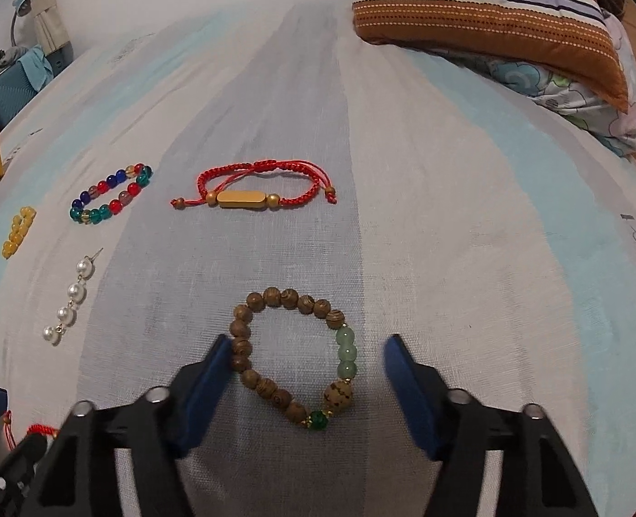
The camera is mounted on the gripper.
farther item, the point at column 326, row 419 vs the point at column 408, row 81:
the point at column 408, row 81
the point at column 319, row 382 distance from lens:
10.7 cm
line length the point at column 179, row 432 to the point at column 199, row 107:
29.6 cm
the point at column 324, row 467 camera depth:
8.7 cm
